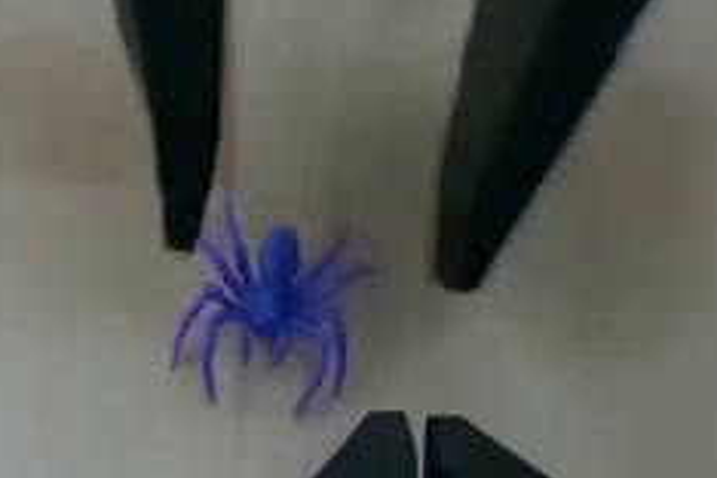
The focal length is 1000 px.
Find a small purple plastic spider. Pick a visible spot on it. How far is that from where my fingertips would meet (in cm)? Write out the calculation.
Where the fingertips would meet: at (422, 458), depth: about 11.0 cm
Small purple plastic spider: at (283, 301), depth: about 14.4 cm
Ahead = object depth - fingertip depth = 14.4 - 11.0 = 3.4 cm
Right of the fingertips: about -1.7 cm
Down from the fingertips: about -1.7 cm
Total distance = sqrt(ahead^2 + right^2 + down^2) = sqrt(3.4^2 + (-1.7)^2 + (-1.7)^2) = 4.2 cm
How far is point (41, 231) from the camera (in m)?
0.143
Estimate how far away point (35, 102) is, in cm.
15.3
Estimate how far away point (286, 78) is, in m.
0.162
